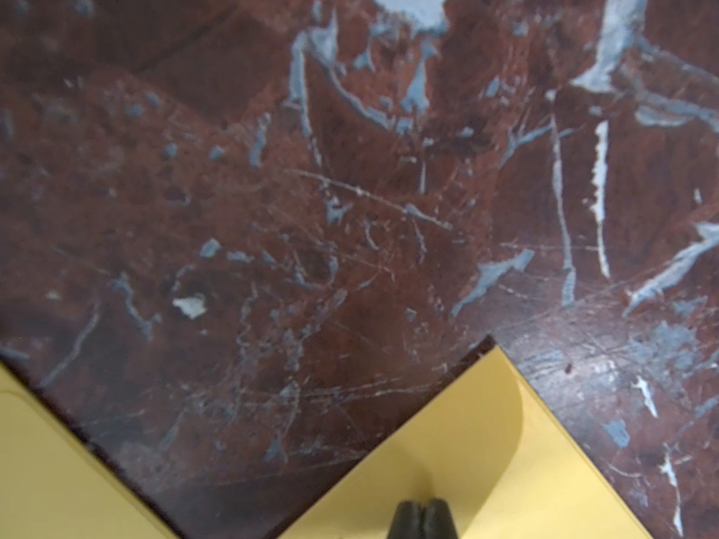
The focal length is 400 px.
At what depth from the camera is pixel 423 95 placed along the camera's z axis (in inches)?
3.19

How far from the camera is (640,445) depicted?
9.2cm

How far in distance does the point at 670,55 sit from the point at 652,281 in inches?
1.78

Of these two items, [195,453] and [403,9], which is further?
[195,453]

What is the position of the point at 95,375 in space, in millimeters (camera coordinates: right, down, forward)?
(-57, 22, 97)

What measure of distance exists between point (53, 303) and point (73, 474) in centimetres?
3.8

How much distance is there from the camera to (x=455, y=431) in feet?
0.30

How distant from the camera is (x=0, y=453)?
10.0cm

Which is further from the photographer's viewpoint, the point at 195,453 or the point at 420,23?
the point at 195,453

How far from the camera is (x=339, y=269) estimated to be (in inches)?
3.49

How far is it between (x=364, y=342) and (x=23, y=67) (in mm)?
80

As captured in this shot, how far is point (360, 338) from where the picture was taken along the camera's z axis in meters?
0.09

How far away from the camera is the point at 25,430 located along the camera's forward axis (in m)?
0.10

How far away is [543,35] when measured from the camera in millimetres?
77

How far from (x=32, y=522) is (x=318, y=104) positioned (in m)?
0.11

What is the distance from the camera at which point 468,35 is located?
0.08m

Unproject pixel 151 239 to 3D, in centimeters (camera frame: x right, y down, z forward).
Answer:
(-4.2, -0.5, 9.1)

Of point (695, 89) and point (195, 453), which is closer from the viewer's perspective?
point (695, 89)

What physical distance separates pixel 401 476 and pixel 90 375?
7.4 cm

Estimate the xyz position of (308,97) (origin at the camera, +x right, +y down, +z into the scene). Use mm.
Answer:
(-9, -31, 83)
